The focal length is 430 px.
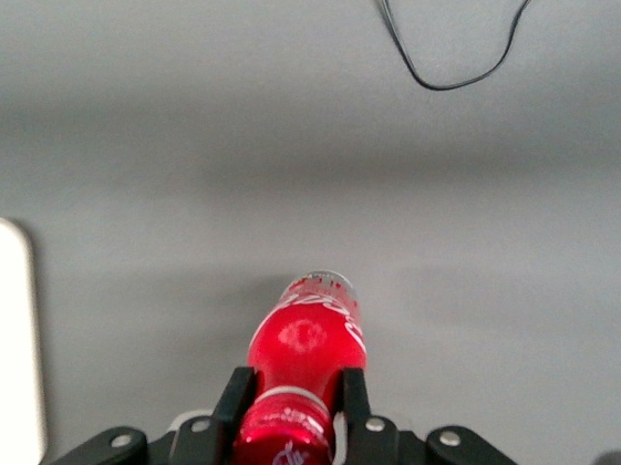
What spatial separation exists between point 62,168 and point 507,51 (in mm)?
427

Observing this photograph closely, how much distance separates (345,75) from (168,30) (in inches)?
6.61

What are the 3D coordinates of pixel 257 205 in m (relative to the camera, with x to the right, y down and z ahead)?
(-0.050, -0.025, 0.403)

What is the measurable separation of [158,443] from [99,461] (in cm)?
1.4

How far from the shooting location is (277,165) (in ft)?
1.310

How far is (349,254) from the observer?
0.401 metres

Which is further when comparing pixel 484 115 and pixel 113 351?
pixel 113 351

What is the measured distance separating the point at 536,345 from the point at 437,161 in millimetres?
200

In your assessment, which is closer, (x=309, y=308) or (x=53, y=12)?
(x=309, y=308)

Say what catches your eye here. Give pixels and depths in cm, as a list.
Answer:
- bottle (308, 340): 15.1 cm

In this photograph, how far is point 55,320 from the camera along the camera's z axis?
421mm

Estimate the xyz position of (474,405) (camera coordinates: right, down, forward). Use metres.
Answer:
(0.159, 0.168, 0.404)

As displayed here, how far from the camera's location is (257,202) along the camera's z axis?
0.403 metres

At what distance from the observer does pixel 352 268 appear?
0.402 metres

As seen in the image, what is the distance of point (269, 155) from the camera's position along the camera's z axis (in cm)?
39.9

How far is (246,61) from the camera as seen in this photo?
39.5 centimetres

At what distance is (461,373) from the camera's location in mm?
402
